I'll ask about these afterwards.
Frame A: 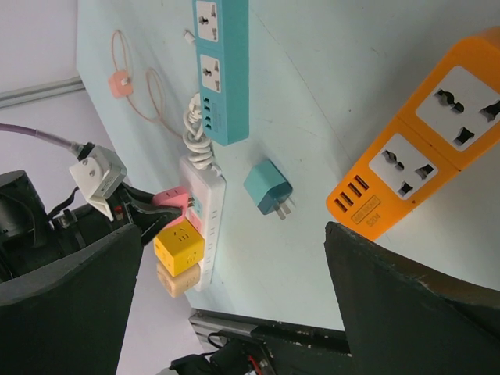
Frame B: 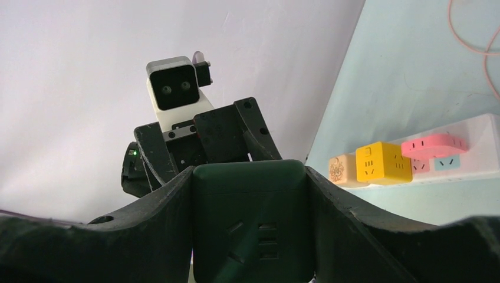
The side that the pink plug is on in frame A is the left.
